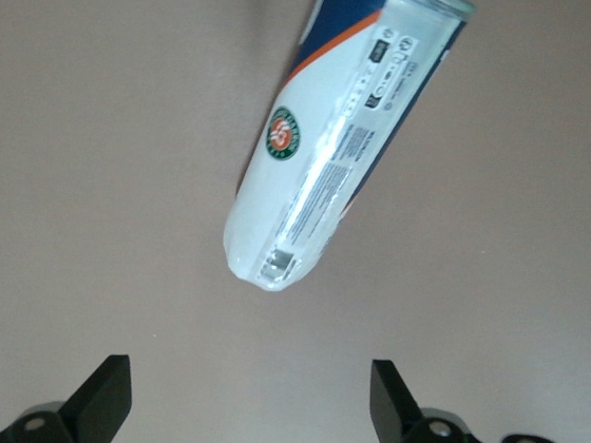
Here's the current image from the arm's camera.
What horizontal-and-vertical displacement aligns the gripper with the can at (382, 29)? Report lengths in cm. -> 6 to the right; 15 up
